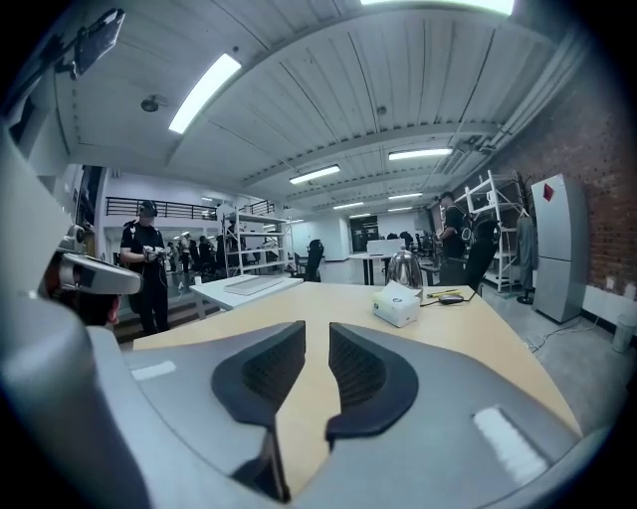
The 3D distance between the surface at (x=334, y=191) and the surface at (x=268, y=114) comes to ten feet.
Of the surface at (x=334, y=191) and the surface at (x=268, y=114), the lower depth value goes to the surface at (x=268, y=114).
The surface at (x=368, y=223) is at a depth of seventeen feet.
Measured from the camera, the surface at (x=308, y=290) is three feet away.
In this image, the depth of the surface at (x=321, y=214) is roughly eighteen feet.
